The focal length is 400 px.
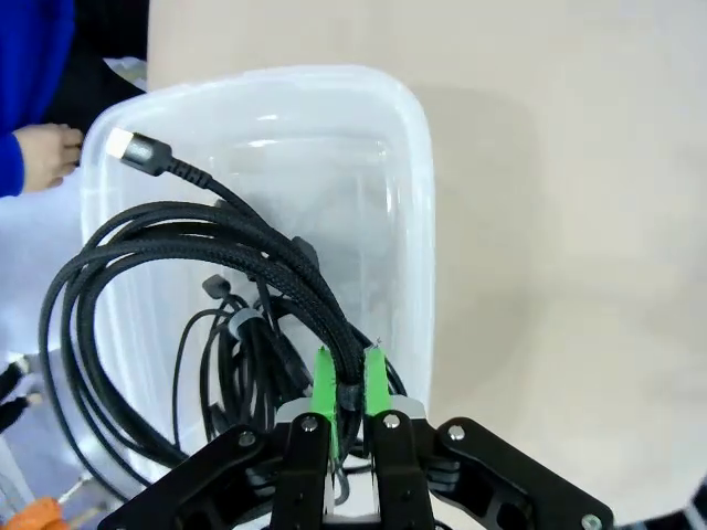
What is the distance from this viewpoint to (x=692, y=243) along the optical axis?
0.831 feet

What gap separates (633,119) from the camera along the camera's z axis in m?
0.24

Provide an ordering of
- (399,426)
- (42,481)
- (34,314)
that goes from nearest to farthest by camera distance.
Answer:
(399,426) → (34,314) → (42,481)

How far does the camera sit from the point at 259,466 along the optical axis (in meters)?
0.09

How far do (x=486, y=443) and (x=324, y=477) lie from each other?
43mm

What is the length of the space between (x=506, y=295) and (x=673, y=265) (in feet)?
0.52

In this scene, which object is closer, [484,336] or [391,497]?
[391,497]

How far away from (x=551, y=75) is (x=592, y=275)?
0.516 ft

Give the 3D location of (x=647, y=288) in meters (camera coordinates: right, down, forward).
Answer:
(0.246, 0.013, 0.270)

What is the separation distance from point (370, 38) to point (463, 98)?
0.08m

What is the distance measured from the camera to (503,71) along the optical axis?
254 millimetres

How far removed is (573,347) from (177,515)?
313mm

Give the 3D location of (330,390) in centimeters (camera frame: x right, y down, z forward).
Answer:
(-0.7, 3.8, 12.5)

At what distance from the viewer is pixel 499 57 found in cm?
25.2

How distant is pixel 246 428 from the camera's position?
0.334 ft

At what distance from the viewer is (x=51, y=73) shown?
1.131ft

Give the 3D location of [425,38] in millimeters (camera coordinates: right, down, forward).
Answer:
(54, -173, 257)

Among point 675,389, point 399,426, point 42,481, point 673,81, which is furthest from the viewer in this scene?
point 42,481

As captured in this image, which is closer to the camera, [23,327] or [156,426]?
[156,426]

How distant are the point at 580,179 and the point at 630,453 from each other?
0.917 feet

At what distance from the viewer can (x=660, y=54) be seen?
0.726ft

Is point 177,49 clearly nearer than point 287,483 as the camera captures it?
No

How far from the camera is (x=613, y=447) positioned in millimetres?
308
